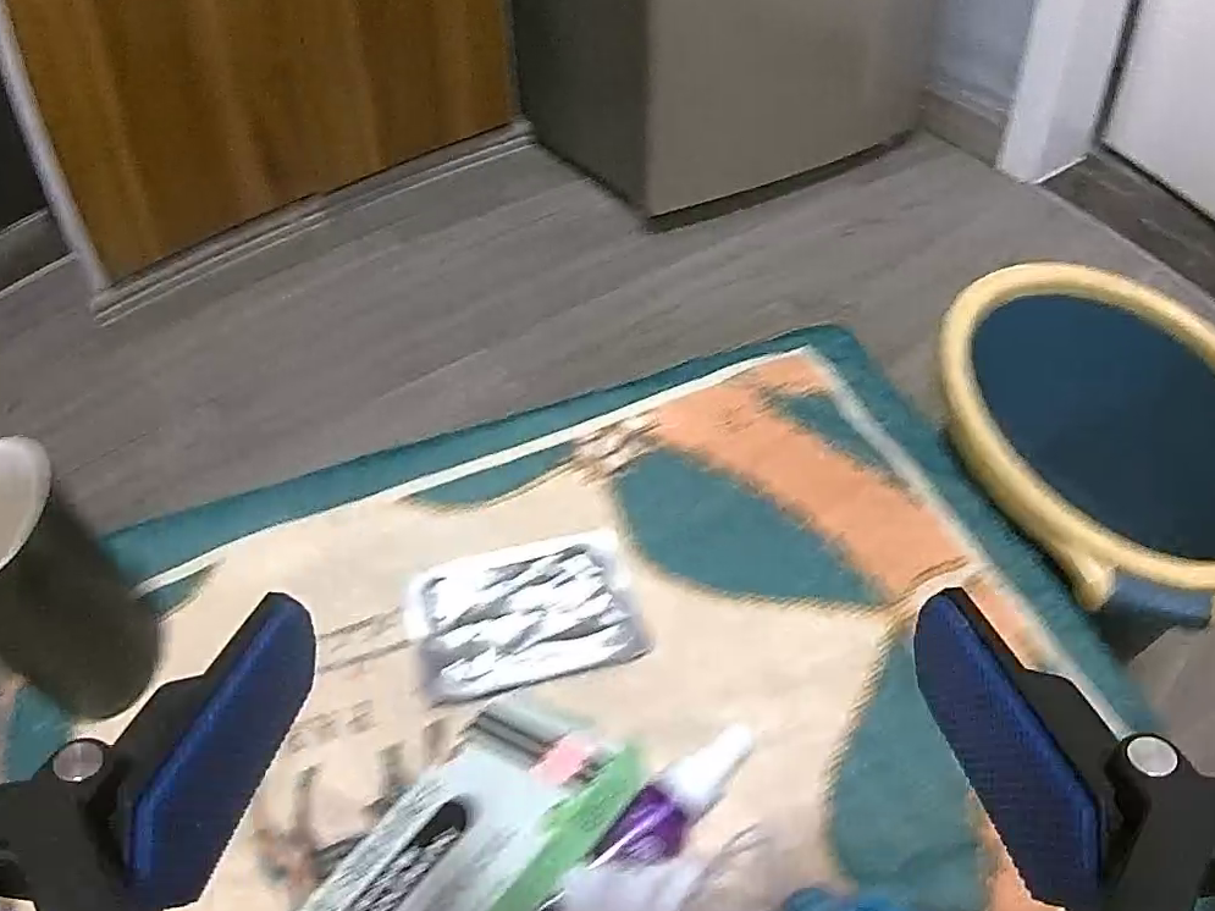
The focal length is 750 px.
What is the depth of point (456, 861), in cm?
21.2
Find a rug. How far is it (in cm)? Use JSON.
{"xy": [747, 529], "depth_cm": 35.3}
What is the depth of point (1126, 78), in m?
1.11
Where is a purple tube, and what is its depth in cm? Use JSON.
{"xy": [675, 796], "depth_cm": 23.9}
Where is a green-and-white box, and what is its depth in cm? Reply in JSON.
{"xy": [464, 868], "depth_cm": 20.8}
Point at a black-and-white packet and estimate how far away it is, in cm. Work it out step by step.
Location: (525, 611)
Endpoints: (410, 646), (632, 586)
Size in pixels = sqrt((632 - 410)^2 + (646 - 586)^2) = 230 px
Physical size ≈ 10.3 cm
Distance = focal length * physical size / size in pixels = 750 * 10.3 / 230 = 33.6 cm
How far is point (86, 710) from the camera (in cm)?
26.2
